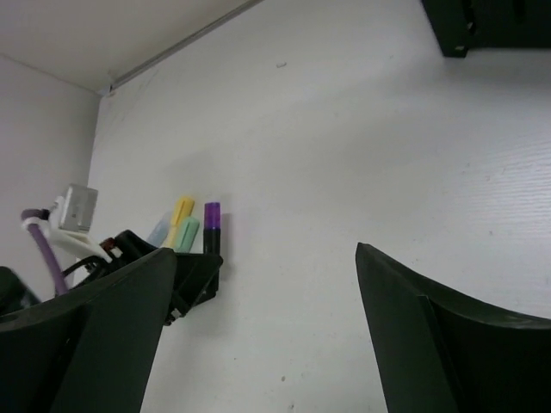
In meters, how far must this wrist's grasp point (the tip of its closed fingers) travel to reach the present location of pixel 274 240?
0.240

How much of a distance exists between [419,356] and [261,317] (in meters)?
0.311

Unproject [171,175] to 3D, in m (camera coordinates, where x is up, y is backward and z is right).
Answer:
(0.052, -0.535, -0.166)

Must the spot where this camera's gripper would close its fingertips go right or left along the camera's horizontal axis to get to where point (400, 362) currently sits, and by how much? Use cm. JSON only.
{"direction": "right", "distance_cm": 4.2}

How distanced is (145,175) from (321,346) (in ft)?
1.360

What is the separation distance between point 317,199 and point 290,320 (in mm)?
131

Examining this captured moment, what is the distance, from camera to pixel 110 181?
0.659 metres

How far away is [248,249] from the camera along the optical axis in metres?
0.410

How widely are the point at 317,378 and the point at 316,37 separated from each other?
37.8cm

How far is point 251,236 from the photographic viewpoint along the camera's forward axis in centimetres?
41.1

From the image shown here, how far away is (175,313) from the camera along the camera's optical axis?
329mm

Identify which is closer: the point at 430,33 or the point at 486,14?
the point at 486,14

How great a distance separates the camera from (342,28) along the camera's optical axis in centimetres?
38.5

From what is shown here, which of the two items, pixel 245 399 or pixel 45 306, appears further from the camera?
pixel 245 399

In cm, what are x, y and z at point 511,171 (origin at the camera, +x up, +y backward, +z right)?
(2.9, -26.0, 18.2)

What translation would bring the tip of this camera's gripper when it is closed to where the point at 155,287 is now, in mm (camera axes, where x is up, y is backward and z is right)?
(-10, 23, -40)

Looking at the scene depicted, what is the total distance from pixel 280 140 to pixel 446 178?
19.4cm

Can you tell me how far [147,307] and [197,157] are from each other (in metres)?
0.407

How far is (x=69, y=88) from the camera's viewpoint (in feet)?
2.513

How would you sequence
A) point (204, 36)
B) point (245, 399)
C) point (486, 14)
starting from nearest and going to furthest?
point (486, 14) < point (245, 399) < point (204, 36)

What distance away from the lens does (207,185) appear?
0.478 meters

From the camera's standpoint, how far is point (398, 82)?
33.2cm

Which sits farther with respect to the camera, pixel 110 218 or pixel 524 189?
pixel 110 218

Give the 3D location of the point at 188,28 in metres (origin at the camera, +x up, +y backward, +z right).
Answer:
(0.308, -0.577, -0.151)

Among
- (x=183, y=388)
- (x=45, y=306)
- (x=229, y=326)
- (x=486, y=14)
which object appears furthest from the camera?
(x=183, y=388)

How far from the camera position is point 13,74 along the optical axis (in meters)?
0.685

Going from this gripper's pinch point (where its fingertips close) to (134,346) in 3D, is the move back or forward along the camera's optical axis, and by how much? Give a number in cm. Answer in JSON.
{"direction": "back", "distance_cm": 4.1}
